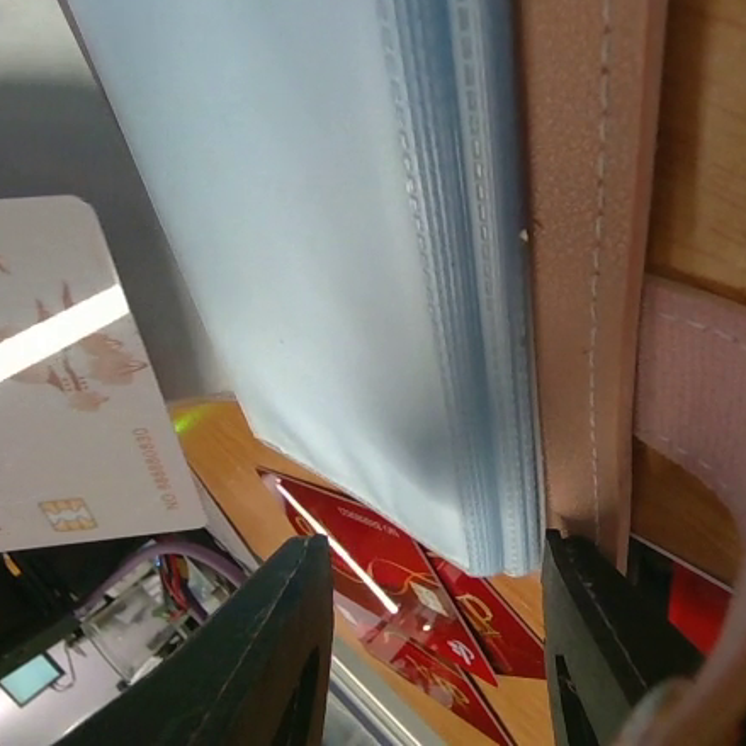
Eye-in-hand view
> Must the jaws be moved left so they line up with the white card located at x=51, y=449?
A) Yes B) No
A)
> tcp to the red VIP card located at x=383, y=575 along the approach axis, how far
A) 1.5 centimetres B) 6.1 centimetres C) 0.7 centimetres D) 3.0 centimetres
B)
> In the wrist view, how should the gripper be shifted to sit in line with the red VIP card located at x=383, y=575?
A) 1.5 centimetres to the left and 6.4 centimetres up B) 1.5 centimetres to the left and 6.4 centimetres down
B)
